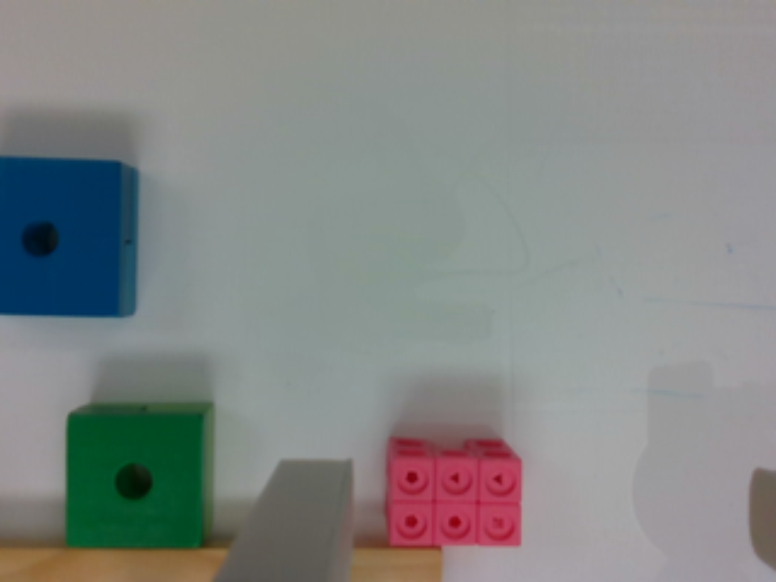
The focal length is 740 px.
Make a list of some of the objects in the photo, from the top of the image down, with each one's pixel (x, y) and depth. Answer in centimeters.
- blue cube block: [69, 229]; 33.3 cm
- green cube block: [139, 476]; 35.3 cm
- pink plastic cubes: [469, 495]; 33.3 cm

